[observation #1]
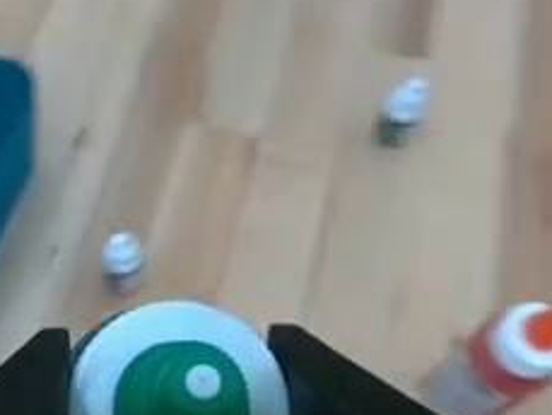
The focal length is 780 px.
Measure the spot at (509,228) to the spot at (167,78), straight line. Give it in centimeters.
About 21.4cm, straight-line.

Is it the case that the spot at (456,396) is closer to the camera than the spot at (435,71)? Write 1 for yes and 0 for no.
1

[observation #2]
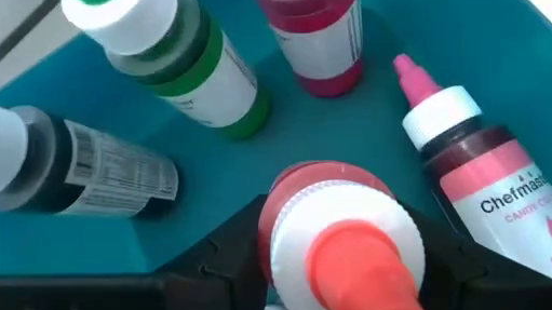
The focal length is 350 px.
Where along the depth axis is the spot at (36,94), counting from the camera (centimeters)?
That's 14.2cm.

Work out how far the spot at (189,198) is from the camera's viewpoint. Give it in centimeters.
Looks like 17.9cm.

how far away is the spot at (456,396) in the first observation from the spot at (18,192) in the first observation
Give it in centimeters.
approx 24.6cm

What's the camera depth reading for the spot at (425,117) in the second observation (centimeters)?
The camera is 12.9cm from the spot at (425,117) in the second observation.

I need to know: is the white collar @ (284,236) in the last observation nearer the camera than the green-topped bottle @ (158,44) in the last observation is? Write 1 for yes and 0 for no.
1

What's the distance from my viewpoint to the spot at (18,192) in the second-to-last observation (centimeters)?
41.9cm from the camera.

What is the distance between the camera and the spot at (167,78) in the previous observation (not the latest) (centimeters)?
Somewhere near 48.6cm.

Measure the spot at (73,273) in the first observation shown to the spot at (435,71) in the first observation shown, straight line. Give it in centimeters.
About 25.5cm apart.

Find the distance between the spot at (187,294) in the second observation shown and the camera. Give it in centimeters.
Somewhere near 4.3cm.

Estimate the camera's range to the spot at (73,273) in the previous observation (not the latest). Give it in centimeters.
That's 41.4cm.

